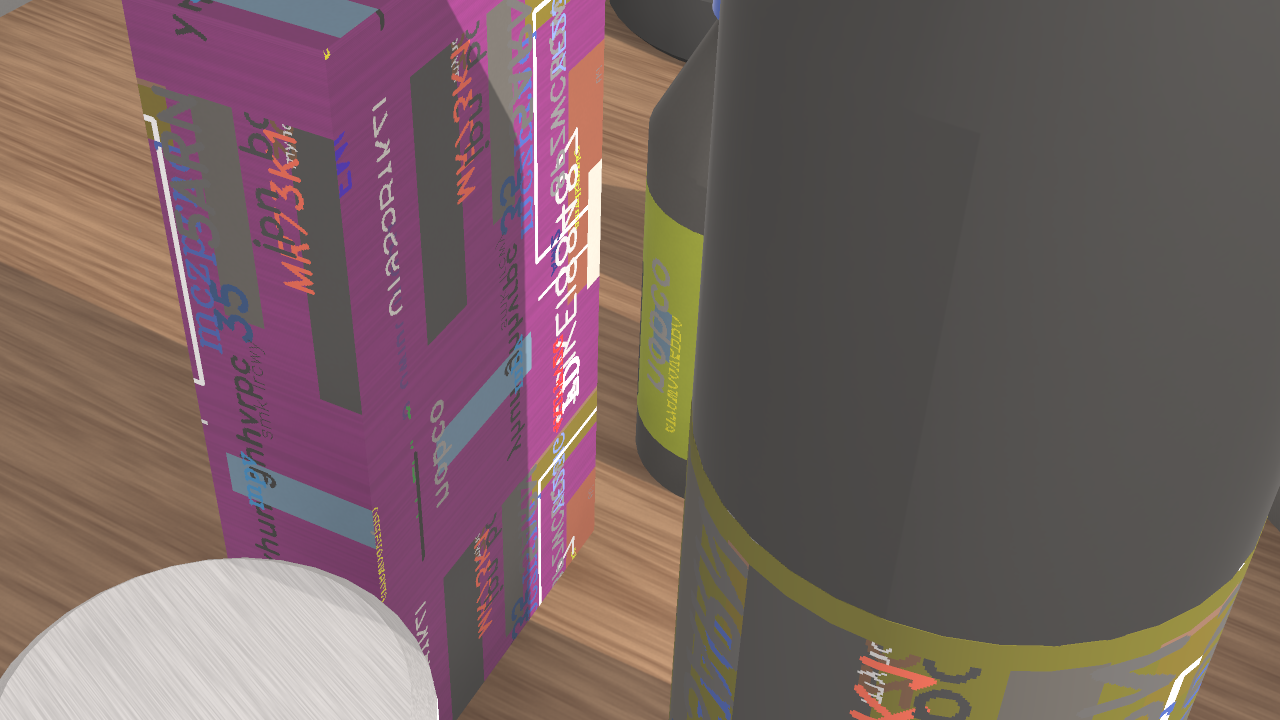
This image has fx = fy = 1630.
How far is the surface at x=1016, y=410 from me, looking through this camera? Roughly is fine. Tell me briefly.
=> Around 19 cm.
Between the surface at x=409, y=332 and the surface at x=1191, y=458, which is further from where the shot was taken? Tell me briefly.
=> The surface at x=409, y=332.
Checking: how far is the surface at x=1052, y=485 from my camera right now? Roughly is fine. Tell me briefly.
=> 20 cm from the camera.
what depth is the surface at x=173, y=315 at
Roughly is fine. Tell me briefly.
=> About 51 cm.
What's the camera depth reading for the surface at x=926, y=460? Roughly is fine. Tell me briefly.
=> About 20 cm.
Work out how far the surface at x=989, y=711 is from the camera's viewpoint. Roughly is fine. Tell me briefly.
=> Maybe 23 cm.
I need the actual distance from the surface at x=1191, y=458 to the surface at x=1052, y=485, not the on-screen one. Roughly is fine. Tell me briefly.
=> Straight line: 2 cm.
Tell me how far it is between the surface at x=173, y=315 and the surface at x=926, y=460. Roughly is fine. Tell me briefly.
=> 36 cm
